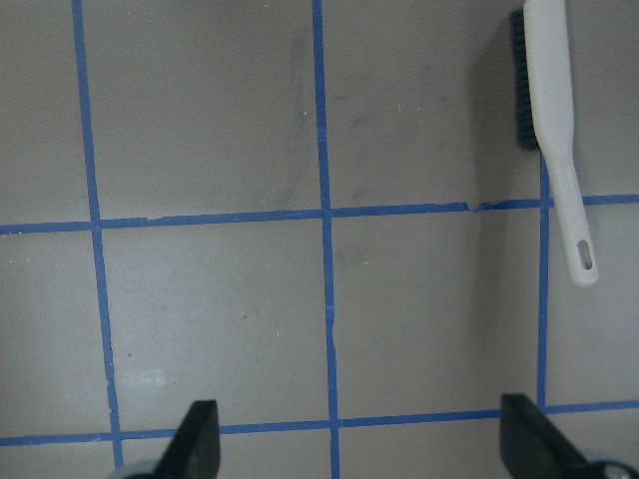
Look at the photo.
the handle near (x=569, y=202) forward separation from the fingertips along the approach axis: 0.282 m
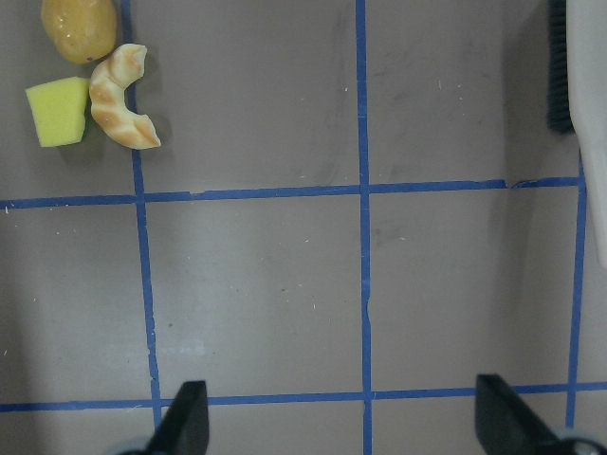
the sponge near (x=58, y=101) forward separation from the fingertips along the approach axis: 0.297 m
